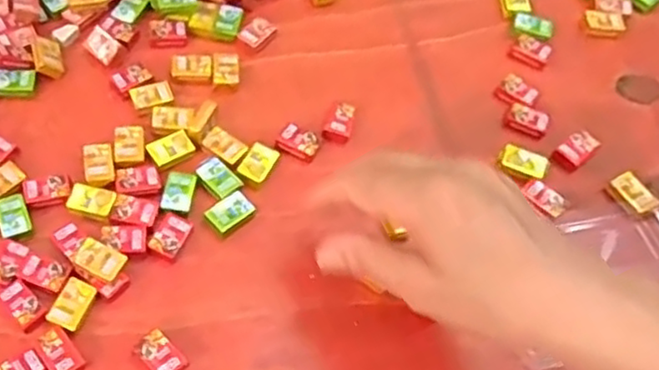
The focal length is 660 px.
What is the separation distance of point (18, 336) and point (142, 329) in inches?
2.49

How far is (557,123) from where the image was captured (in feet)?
1.492

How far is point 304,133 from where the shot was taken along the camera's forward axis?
1.341ft

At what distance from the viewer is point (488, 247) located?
10.94 inches

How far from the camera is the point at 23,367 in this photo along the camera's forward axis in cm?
29.7

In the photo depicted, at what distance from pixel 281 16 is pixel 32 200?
0.721 ft

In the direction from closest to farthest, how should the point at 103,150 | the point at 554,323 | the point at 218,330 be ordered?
the point at 554,323, the point at 218,330, the point at 103,150

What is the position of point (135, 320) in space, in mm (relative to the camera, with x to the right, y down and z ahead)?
(-102, 71, 331)

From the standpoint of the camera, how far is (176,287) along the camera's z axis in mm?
347

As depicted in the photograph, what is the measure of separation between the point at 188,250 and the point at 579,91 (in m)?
0.279

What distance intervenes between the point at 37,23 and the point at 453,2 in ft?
0.955

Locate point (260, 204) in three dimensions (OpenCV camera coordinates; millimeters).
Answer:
(-41, 12, 382)

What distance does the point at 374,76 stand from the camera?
1.491 feet

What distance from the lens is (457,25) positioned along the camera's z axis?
49.5 cm

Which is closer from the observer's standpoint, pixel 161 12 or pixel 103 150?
pixel 103 150

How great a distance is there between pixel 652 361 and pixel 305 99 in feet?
0.799

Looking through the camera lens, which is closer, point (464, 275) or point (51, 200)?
point (464, 275)

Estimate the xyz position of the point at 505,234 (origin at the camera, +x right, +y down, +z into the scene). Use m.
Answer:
(0.067, 0.020, 0.278)

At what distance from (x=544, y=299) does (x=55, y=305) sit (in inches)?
8.88

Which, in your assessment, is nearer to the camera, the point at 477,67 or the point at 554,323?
the point at 554,323

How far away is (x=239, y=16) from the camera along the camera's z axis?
0.454 meters

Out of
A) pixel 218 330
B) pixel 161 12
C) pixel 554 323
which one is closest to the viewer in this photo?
pixel 554 323

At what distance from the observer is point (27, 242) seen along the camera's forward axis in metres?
0.334
